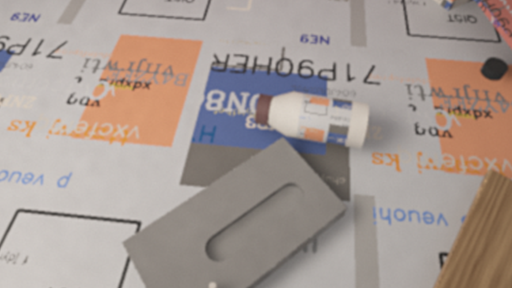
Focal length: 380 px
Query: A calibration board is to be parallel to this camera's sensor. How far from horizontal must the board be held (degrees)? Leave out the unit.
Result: 31
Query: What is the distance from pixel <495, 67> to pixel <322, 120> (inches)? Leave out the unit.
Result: 9
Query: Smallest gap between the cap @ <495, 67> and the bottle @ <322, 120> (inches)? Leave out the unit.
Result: 6
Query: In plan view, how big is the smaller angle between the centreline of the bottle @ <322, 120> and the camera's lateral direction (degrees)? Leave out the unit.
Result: 13
